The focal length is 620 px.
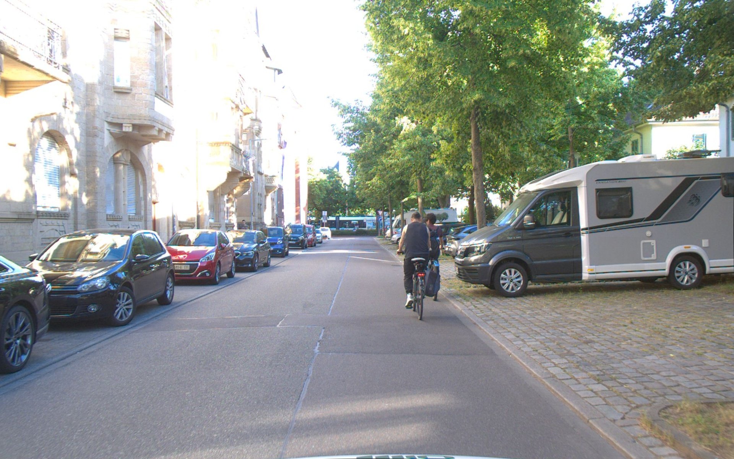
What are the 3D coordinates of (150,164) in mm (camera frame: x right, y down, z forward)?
(-7801, -2060, 21662)

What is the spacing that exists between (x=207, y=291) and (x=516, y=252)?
7937 mm

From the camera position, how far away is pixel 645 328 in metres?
8.64

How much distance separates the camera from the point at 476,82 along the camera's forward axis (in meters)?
14.6

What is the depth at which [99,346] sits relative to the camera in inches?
338

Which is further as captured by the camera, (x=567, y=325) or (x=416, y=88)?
(x=416, y=88)

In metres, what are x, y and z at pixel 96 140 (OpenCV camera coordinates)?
(-7.78, -2.28, 17.37)

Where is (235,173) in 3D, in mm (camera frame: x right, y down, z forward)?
(-7253, -2618, 32563)

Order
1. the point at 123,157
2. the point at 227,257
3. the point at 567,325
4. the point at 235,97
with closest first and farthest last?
the point at 567,325
the point at 227,257
the point at 123,157
the point at 235,97

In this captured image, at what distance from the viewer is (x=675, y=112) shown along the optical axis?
11.2 meters

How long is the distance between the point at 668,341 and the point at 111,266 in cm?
836

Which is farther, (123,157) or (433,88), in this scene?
(123,157)

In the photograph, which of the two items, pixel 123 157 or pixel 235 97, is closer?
pixel 123 157

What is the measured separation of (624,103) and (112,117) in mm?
18615

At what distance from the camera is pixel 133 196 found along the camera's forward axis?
20697 millimetres

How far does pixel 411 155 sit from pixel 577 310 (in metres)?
15.6

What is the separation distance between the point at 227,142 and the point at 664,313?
77.4ft

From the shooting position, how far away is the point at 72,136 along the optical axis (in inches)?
642

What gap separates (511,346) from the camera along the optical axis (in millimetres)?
8017

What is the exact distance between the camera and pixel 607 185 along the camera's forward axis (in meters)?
12.8

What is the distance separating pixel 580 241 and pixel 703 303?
277 cm

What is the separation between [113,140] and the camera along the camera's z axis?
1845cm

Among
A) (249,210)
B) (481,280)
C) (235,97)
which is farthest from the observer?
(249,210)
